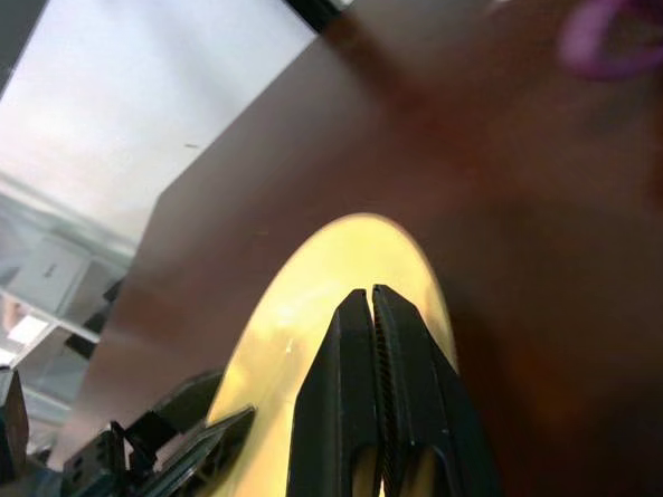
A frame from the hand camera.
**Question:** I'm wondering how far point (x=179, y=19) is from point (x=286, y=363). Use inches. Tell me briefly.
**Answer:** Roughly 30.0 in in a straight line.

**Question:** Identify the one closer to the camera: point (x=179, y=19) or point (x=593, y=142). Tell me briefly.
**Answer:** Point (x=593, y=142) is closer.

**Question:** Looking at this photo, is point (x=286, y=363) or point (x=420, y=322) farther from where the picture was taken? Tell me briefly.
**Answer:** Point (x=286, y=363), I'd say.

**Question:** For the log: distance between point (x=351, y=414) and point (x=538, y=340) (inches)? Tell me briefly.
**Answer:** Somewhere around 4.6 in.

**Question:** From point (x=420, y=322), how far is point (x=593, y=142) (inches)? Tell me briefly.
**Answer:** Close to 5.4 in.

**Question:** What depth does the camera see point (x=387, y=427) at (inches)? Tell me briefly.
**Answer:** Its depth is about 2.7 in.

**Question:** closest to cam between point (x=351, y=414) and point (x=538, y=340)? Tell me briefly.
**Answer:** Point (x=351, y=414), by the look of it.

